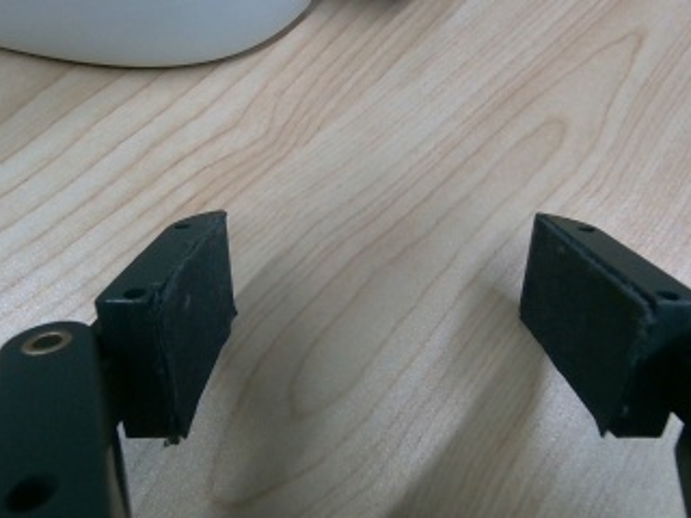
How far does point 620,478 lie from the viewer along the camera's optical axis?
90mm

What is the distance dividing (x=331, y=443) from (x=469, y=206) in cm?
6.5

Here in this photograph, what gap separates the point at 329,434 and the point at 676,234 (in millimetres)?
96

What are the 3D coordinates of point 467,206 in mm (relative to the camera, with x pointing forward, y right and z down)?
(117, 30, -13)

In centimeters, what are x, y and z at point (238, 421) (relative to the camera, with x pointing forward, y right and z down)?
(9.4, -2.2, 3.3)

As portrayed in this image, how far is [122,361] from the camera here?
67 millimetres

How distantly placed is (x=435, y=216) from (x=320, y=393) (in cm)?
5.0

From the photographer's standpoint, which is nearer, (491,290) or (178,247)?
(178,247)

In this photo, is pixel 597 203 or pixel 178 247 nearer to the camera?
pixel 178 247

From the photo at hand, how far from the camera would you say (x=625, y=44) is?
0.469 ft

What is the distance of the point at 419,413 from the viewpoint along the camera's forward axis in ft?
0.313

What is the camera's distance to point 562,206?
0.117 m

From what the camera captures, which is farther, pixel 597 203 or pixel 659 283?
pixel 597 203

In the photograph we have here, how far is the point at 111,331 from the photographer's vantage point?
66 millimetres

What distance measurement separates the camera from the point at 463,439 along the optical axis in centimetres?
9.3

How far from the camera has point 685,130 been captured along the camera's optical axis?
0.128m

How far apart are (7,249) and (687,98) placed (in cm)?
18.6

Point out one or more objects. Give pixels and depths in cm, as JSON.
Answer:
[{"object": "bin", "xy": [109, 24], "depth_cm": 12.6}]
